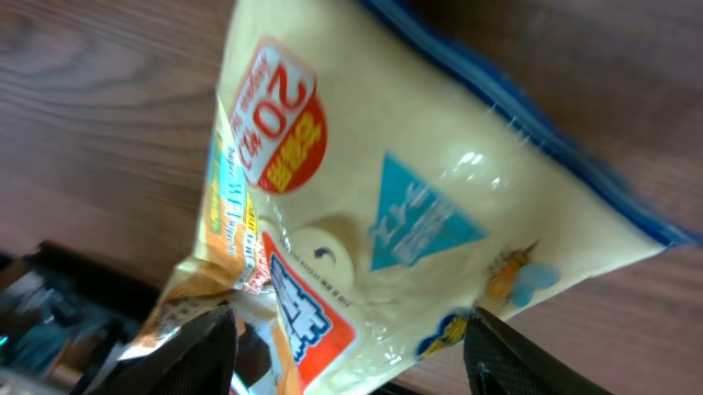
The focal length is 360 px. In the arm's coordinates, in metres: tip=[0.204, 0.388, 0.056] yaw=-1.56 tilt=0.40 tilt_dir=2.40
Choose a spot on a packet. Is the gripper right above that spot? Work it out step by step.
Packet: pixel (437, 212)
Where the gripper would land: (350, 316)
Offset right in the picture: about 0.016 m
Offset up in the picture: about 0.026 m
Picture right, in the arm's axes = (cos(yaw), sin(yaw)) = (cos(-1.56), sin(-1.56)) = (0.011, -1.000)
Picture up, in the arm's axes = (-sin(yaw), cos(yaw)) = (1.000, 0.011)
Move = offset right * picture right + offset up * picture up = 0.016 * (0.011, -1.000) + 0.026 * (1.000, 0.011) = (0.026, -0.016) m
Goal = tip + move = (0.204, 0.388) + (0.026, -0.016) = (0.230, 0.372) m
Length of the move = sqrt(0.026^2 + (-0.016)^2) = 0.031 m
Lined up (within 0.02 m)? 0.031 >= 0.02, so no
